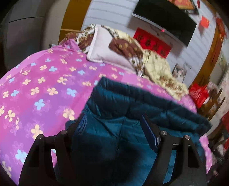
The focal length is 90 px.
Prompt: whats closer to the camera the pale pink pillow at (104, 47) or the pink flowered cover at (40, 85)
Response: The pink flowered cover

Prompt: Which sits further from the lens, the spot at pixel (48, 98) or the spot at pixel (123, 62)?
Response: The spot at pixel (123, 62)

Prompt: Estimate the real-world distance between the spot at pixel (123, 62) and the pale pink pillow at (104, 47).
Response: 17.3 centimeters

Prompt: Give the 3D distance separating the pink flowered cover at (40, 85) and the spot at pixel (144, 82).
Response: 57.6 centimeters

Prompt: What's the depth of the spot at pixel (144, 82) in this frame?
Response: 56.3 centimeters

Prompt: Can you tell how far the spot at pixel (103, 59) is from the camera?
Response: 56.1 centimeters

